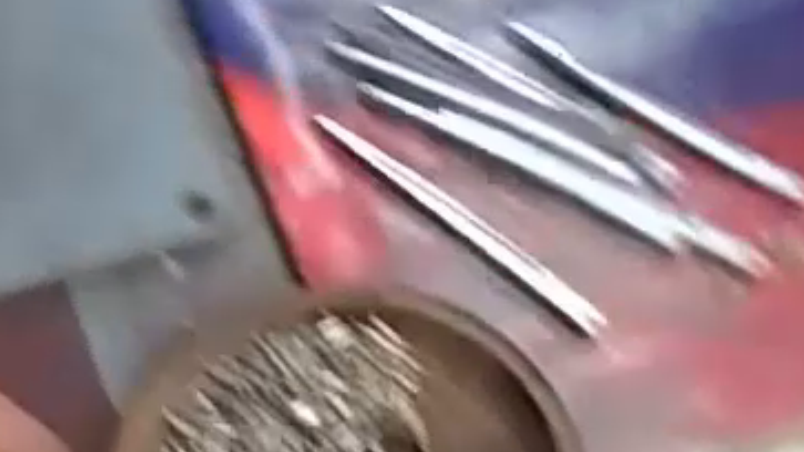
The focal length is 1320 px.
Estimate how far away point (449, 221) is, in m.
0.344
